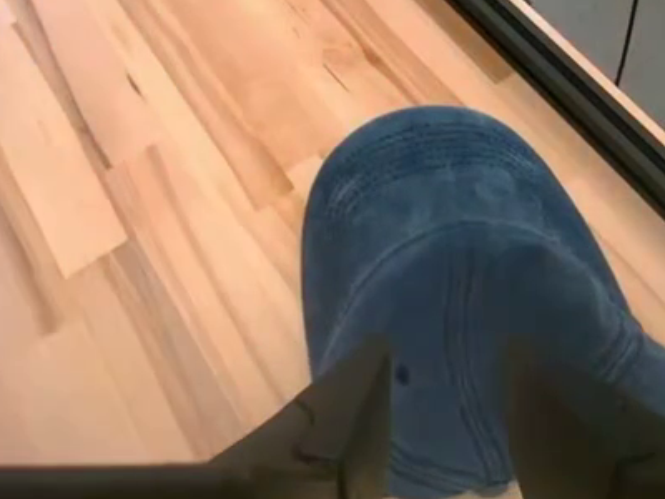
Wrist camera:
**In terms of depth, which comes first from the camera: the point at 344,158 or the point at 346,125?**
The point at 344,158

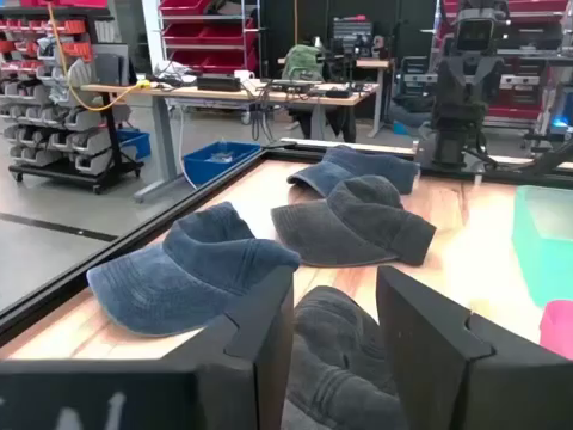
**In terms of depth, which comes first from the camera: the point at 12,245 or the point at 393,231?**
The point at 393,231

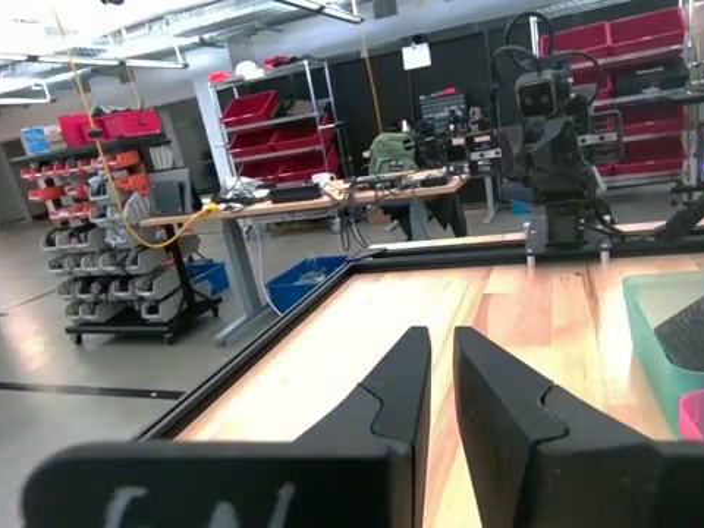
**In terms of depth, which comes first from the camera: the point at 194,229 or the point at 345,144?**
The point at 194,229

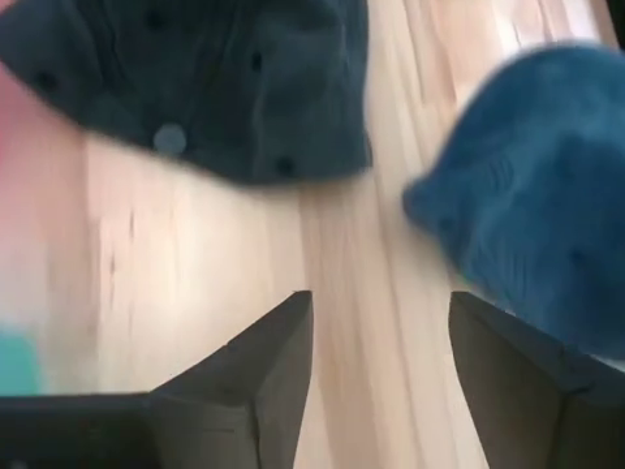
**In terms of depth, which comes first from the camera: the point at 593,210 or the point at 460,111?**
The point at 593,210

